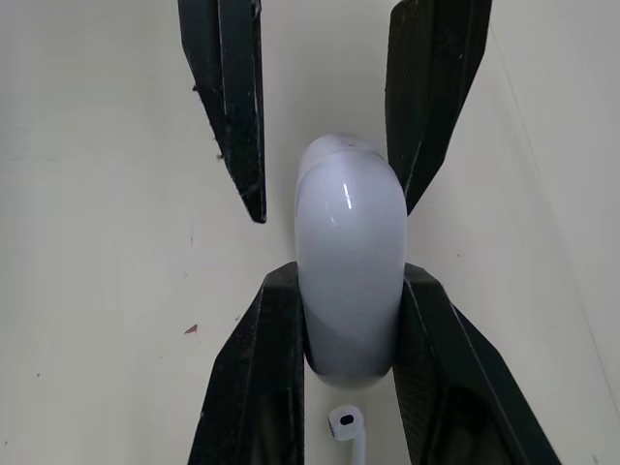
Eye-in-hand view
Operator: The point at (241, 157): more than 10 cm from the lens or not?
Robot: No
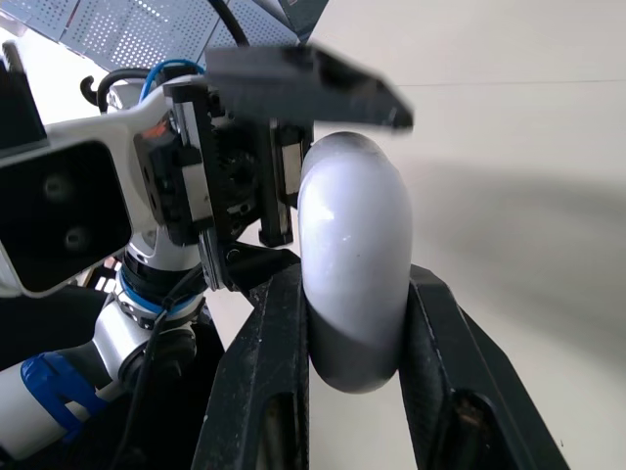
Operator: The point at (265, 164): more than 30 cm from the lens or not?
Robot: No
